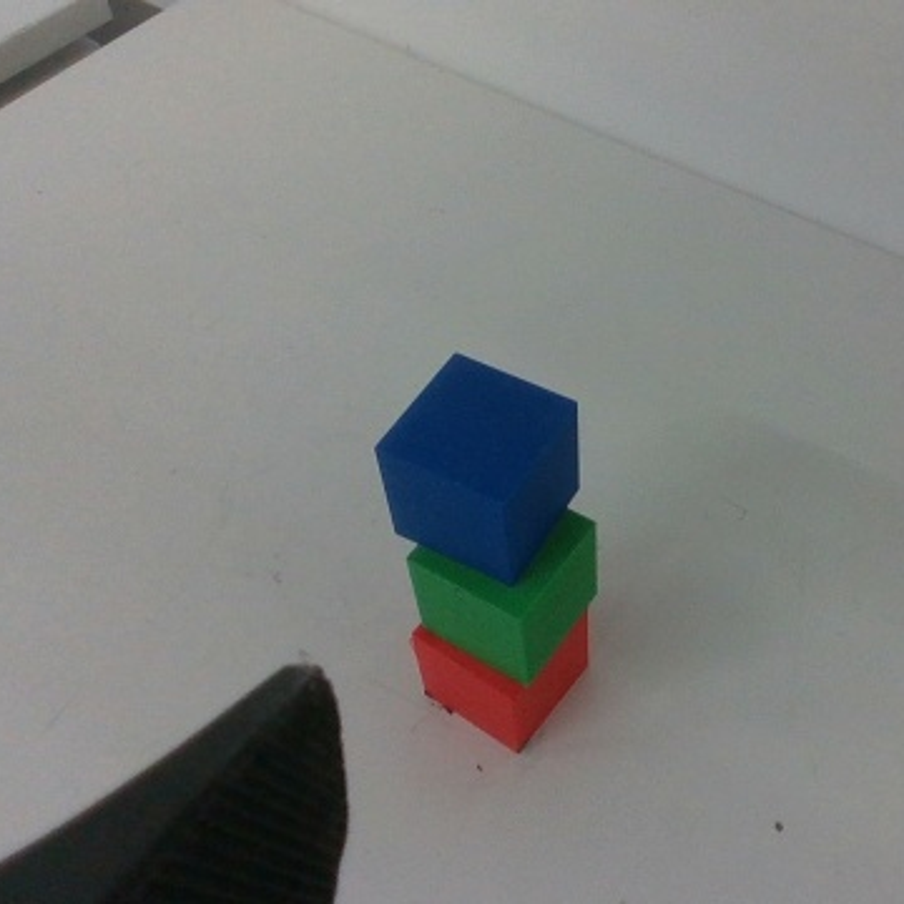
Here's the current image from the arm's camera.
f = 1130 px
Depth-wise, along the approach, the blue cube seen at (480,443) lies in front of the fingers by 10 inches.
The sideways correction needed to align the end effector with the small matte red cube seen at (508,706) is 2 inches left.
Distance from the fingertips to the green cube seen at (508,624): 11 inches.
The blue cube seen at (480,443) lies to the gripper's left.
